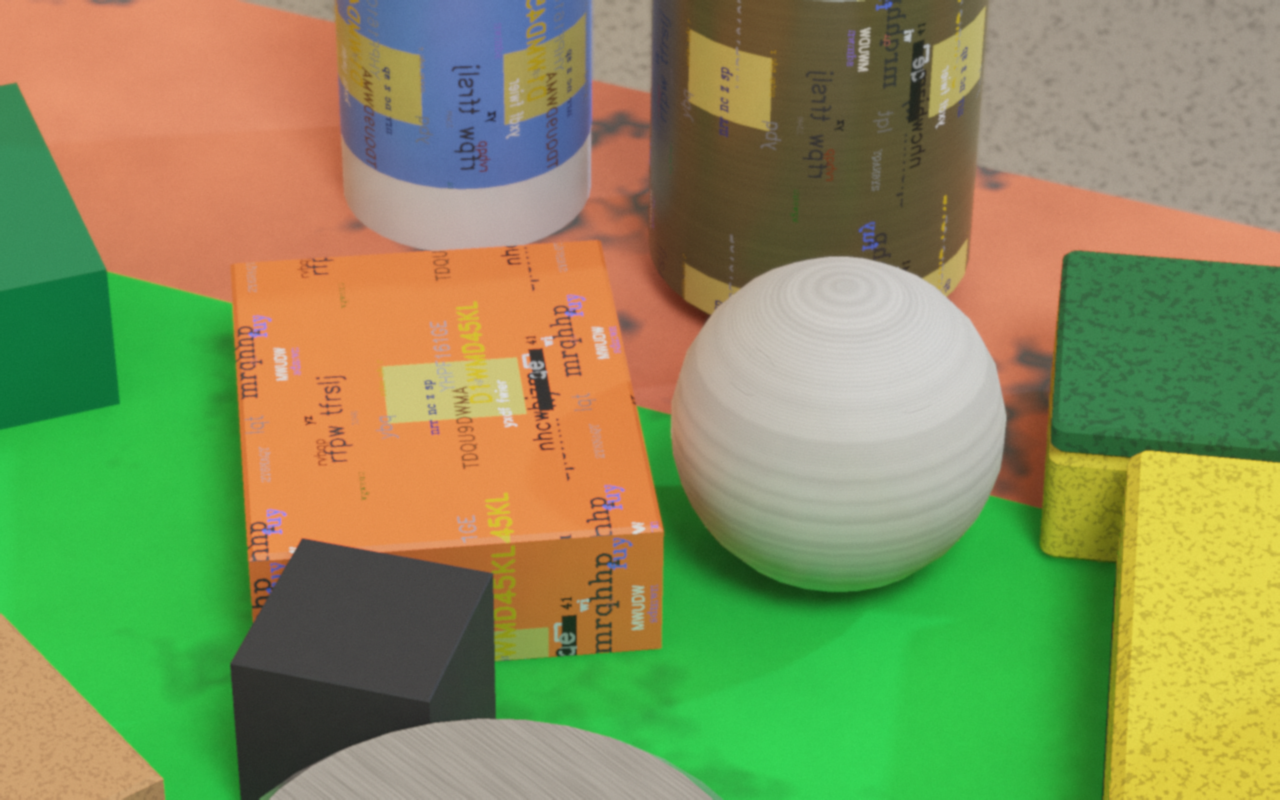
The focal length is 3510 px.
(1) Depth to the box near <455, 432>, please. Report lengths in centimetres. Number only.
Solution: 60
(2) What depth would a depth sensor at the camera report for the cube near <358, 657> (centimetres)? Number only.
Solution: 54
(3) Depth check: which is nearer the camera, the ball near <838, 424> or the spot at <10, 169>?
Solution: ball near <838, 424>
